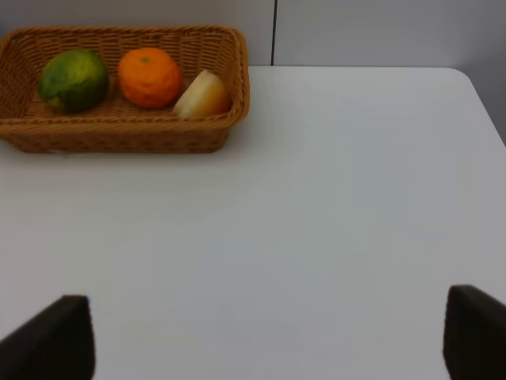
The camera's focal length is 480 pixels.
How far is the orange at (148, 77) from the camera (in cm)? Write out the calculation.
Physical size ~ 7.0 cm
Endpoints: (118, 77), (180, 77)
Size in the image = 180 - 118 = 62 px
Distance = focal length * physical size / size in the image = 480 * 7.0 / 62 = 54.2 cm
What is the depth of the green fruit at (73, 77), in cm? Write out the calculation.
Physical size ~ 6.8 cm
Endpoints: (73, 50), (73, 112)
Size in the image = 112 - 50 = 62 px
Distance = focal length * physical size / size in the image = 480 * 6.8 / 62 = 52.6 cm
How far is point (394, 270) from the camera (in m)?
0.444
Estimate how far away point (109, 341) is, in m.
0.393
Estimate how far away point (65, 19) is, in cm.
61.8
